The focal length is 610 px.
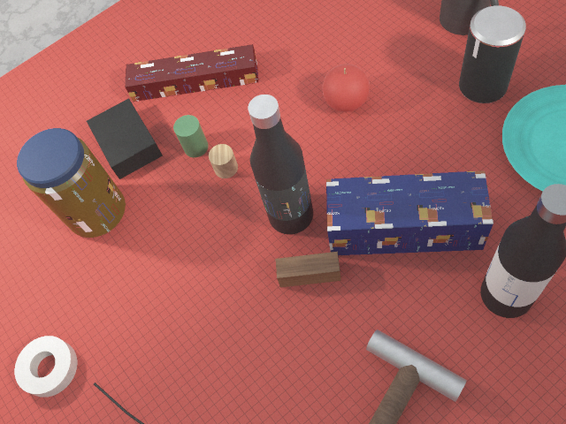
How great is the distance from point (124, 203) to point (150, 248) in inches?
3.06

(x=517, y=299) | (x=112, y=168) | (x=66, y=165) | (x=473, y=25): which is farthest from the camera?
(x=112, y=168)

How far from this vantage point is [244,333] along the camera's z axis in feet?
2.403

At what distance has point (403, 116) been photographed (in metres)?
0.849

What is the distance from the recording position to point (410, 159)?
32.08 inches

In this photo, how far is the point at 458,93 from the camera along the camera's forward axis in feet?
2.805

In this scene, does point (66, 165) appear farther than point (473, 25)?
No

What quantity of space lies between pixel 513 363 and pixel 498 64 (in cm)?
36.7

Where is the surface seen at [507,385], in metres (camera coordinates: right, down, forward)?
(0.246, 0.191, 0.666)

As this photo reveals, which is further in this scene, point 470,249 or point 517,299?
point 470,249

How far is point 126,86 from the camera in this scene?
89.3cm

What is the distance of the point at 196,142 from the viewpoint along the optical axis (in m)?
0.835

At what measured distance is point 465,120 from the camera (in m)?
0.832

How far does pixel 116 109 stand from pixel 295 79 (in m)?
0.267

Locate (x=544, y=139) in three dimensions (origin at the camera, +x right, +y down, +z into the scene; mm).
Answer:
(344, -96, 798)

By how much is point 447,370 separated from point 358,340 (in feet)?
0.348

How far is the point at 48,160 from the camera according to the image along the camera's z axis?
0.708 meters

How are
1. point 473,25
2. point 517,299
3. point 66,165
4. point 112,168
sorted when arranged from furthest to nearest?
point 112,168 → point 473,25 → point 66,165 → point 517,299

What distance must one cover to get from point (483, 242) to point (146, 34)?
0.624 meters

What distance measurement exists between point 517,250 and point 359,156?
0.300 meters

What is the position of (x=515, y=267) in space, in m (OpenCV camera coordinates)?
(0.225, 0.054, 0.587)

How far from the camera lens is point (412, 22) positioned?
927 mm
